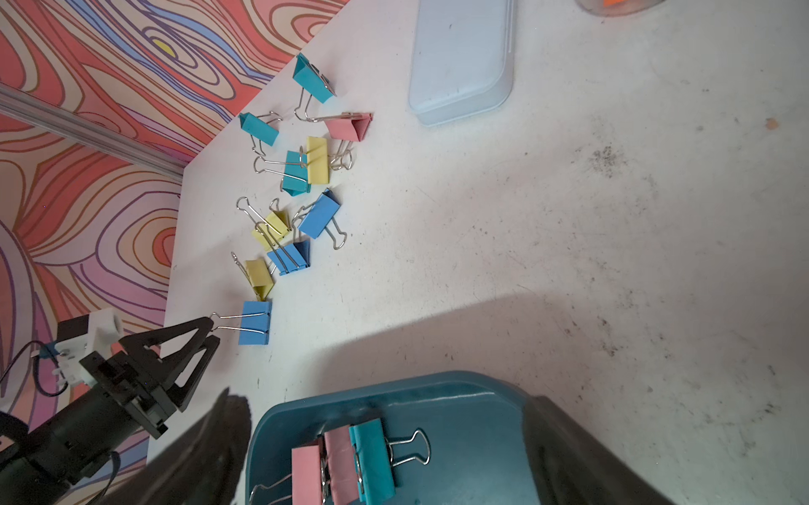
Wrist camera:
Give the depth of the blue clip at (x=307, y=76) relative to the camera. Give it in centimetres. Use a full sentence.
The camera depth at the blue clip at (x=307, y=76) is 36.5 cm.
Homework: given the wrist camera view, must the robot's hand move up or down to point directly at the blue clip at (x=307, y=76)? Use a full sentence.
To be aimed dead at the blue clip at (x=307, y=76), I should move in my camera view up.
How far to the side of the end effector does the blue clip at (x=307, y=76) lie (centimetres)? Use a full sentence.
Taken left-right from the claw, the blue clip at (x=307, y=76) is located 11.0 cm left.
